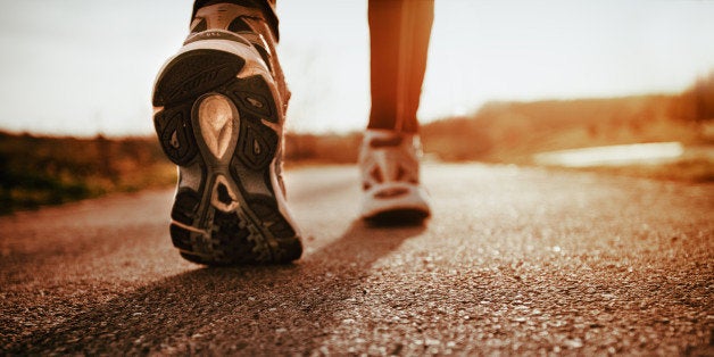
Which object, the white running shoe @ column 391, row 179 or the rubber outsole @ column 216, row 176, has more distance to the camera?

white running shoe

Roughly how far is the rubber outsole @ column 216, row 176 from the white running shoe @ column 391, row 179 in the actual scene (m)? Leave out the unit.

0.268

